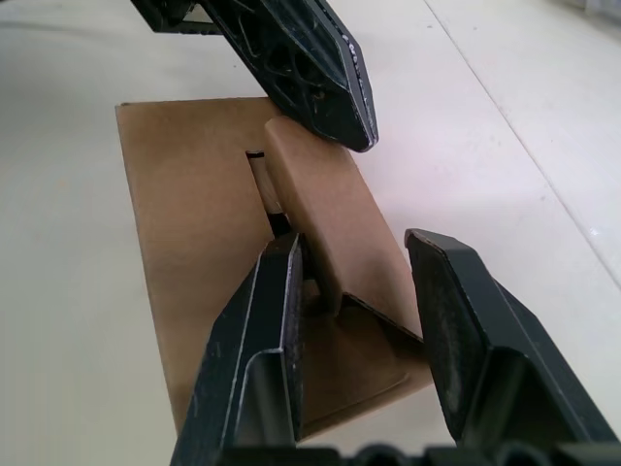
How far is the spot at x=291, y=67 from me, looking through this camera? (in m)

0.107 meters, roughly.

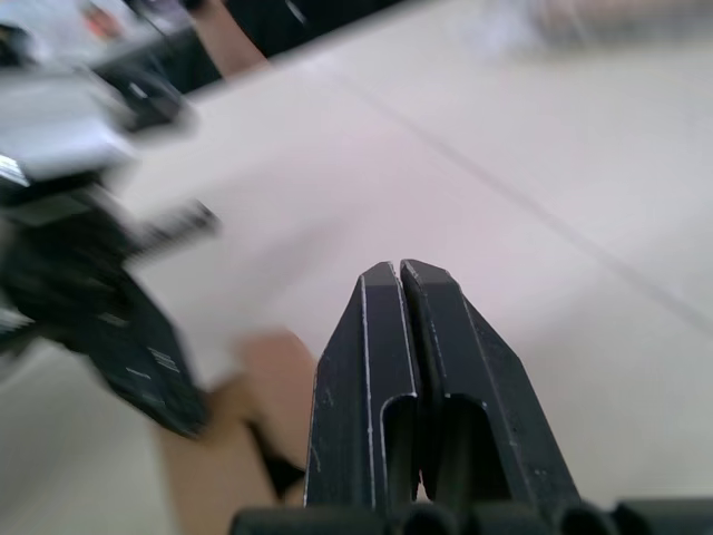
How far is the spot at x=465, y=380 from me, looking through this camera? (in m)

0.061 meters, roughly.

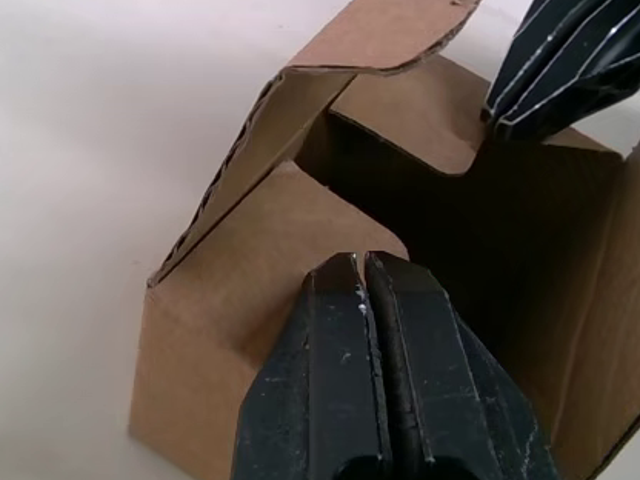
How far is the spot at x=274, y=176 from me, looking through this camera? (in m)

0.118 meters, roughly.

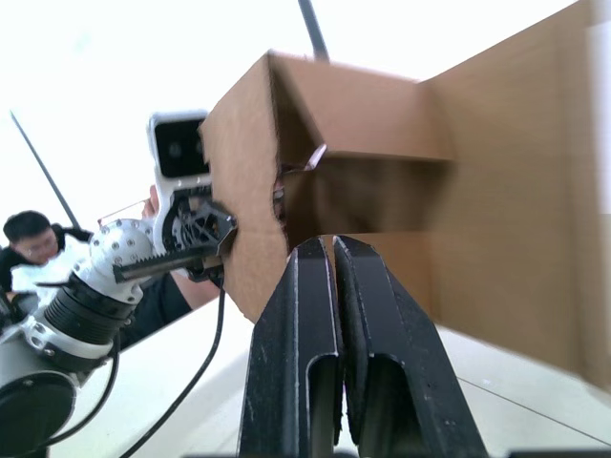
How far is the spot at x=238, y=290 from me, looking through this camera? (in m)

0.183 meters, roughly.

